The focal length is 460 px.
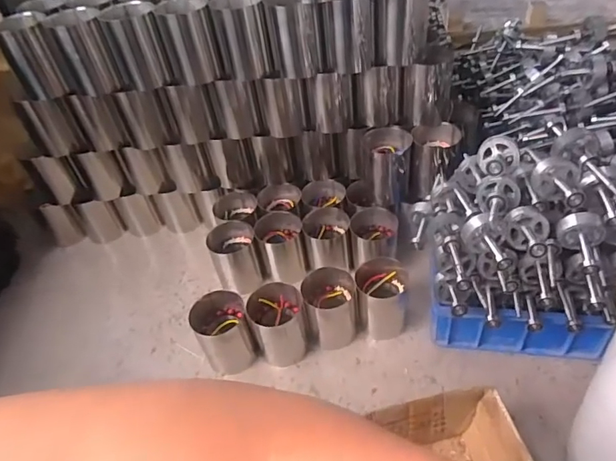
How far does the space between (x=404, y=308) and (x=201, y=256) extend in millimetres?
675

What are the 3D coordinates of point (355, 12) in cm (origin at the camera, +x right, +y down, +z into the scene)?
(10.3, -47.2, 99.7)

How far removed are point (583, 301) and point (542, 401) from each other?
22.9 centimetres

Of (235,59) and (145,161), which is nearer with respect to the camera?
(235,59)

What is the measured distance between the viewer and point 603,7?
198.6cm

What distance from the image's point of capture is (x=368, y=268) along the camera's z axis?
40.68 inches

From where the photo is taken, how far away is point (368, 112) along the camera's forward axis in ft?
3.847

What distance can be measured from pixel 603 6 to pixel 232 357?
218.9cm

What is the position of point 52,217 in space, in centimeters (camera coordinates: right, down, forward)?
(-73.1, -3.7, 137.4)

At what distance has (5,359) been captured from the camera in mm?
1220

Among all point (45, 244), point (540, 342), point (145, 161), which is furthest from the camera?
point (45, 244)

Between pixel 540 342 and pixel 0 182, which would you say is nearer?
pixel 540 342

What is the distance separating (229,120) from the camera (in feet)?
3.932

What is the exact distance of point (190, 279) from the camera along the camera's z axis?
1.271 metres

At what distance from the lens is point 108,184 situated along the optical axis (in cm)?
133.3

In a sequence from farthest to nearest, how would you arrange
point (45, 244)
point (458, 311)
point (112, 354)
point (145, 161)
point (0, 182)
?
point (0, 182) > point (45, 244) > point (145, 161) > point (112, 354) > point (458, 311)

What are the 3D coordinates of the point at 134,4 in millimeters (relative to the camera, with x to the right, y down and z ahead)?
(-390, -510, 1069)

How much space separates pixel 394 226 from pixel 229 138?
19.26 inches

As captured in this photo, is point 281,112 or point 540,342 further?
point 281,112

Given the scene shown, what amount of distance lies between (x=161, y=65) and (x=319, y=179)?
0.486m

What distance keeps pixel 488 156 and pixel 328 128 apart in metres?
0.442

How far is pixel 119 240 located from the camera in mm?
1457

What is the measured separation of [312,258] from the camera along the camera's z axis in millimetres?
1205
